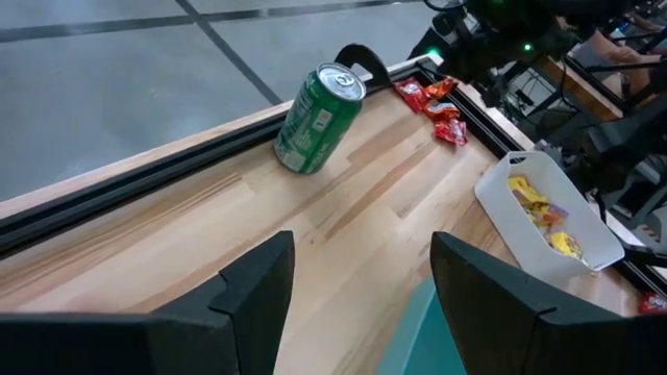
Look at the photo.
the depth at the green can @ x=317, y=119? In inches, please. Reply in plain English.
13.3 inches or so.

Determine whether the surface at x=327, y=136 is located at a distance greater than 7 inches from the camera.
yes

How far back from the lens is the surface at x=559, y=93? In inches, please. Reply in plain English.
55.9 inches from the camera.

